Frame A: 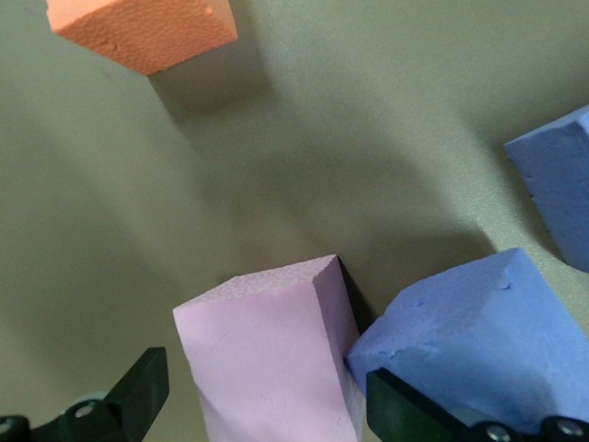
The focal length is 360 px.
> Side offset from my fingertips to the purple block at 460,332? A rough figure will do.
57 millimetres right
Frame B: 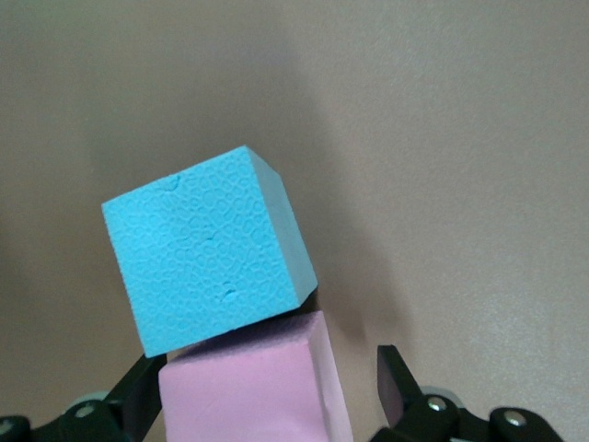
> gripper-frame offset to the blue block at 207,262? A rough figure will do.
21 millimetres left, 50 millimetres up, 33 millimetres back
